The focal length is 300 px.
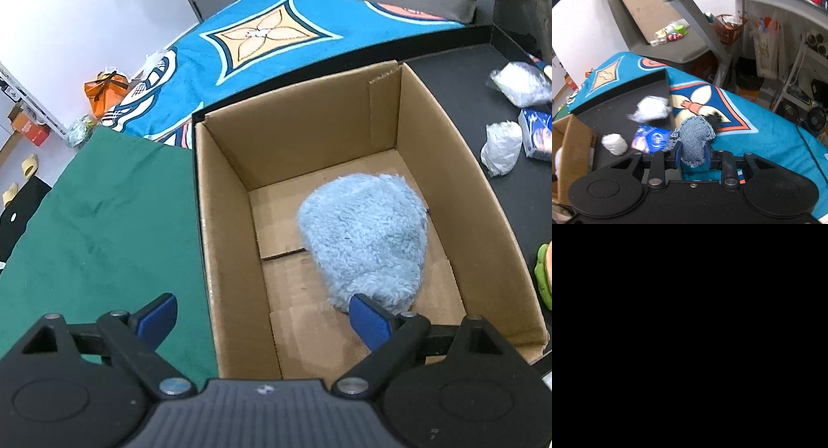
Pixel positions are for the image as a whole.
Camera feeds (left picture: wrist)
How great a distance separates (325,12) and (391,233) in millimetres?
425

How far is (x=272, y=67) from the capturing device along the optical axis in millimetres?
369

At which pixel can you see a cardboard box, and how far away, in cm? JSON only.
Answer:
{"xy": [227, 214], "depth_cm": 19.4}

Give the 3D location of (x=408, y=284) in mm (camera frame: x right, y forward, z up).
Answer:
(70, 146, -31)

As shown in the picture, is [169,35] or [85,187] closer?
[85,187]

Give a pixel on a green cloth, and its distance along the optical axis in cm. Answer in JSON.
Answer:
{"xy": [105, 217], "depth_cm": 34.2}

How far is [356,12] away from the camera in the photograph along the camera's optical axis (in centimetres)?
37.6

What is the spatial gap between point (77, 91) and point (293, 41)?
3.838ft

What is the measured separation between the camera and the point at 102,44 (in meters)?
1.027

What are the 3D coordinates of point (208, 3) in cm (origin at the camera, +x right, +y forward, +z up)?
(-32.9, 121.5, 112.8)

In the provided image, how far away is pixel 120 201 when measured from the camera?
0.345m

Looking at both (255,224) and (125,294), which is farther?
(125,294)

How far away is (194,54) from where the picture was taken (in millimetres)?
442

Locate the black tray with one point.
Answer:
(544,201)

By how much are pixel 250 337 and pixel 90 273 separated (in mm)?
253

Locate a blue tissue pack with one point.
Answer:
[549,139]

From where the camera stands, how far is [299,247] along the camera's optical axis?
0.774ft

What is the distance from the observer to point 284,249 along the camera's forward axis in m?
0.239

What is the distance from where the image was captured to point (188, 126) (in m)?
0.360

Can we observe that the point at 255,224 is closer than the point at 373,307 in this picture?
No

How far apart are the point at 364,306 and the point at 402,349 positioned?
0.156 ft
